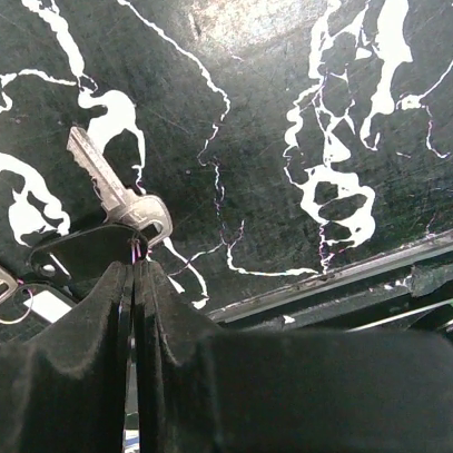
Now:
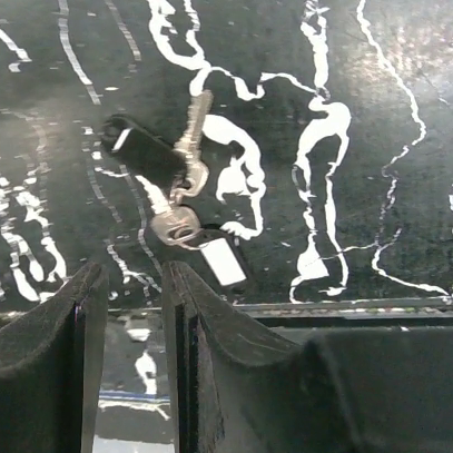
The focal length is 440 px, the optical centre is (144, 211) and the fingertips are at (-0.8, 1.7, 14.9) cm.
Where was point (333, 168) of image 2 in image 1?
[140, 172]
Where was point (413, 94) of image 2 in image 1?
[198, 57]
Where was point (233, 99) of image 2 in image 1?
out of view
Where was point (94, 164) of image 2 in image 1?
out of view
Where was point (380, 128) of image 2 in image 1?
[175, 110]
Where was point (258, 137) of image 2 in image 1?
[32, 158]
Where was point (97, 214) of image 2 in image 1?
out of view
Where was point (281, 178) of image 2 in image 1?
[83, 200]
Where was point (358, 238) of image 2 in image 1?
[202, 242]
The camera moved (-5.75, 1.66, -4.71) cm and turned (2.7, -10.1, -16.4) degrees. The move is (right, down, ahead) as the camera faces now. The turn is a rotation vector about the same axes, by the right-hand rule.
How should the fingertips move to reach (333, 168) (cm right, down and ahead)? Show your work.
Same point in image 1: (140, 172)
Lens distortion: small
With the camera's turn undone = (140, 172) rotated by (-2.7, 10.1, 16.4) degrees = (226, 204)
Shift in x = 226 - 333 = -107 px
Pixels from centre = 226 - 144 = 82 px
Depth = (focal length * move right - pixels from centre * move ahead) / shift = (440 * (-5.75) - 82 * (-4.71)) / (-107) = (-2530 - (-386.22)) / (-107) = -2143.78 / (-107) = 20.0 cm
Right of the camera = (x - centre x) * depth / focal length = (333 - 144) * 20.0 / 440 = 8.6 cm
Down from the camera = (y - centre y) * depth / focal length = (168 - 211) * 20.0 / 440 = -2.0 cm
From the fingertips = (right, down, depth) - fingertips = (8.6, -2.0, 20.0) - (-0.8, 1.7, 14.9) = (9.4, -3.7, 5.1) cm
Between the fingers? no
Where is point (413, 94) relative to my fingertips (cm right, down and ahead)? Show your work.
Same point in image 1: (198, 57)
Lens distortion: small
With the camera's turn undone = (198, 57) rotated by (-2.7, 10.1, 16.4) degrees = (317, 106)
Shift in x = 317 - 413 = -96 px
Pixels from centre = 317 - 144 = 173 px
Depth = (focal length * move right - pixels from centre * move ahead) / shift = (440 * (-5.75) - 173 * (-4.71)) / (-96) = (-2530 - (-814.83)) / (-96) = -1715.17 / (-96) = 17.9 cm
Right of the camera ≈ 11.1 cm
Down from the camera ≈ -4.8 cm
From the fingertips = (right, down, depth) - fingertips = (11.1, -4.8, 17.9) - (-0.8, 1.7, 14.9) = (11.9, -6.5, 3.0) cm
Between the fingers? no
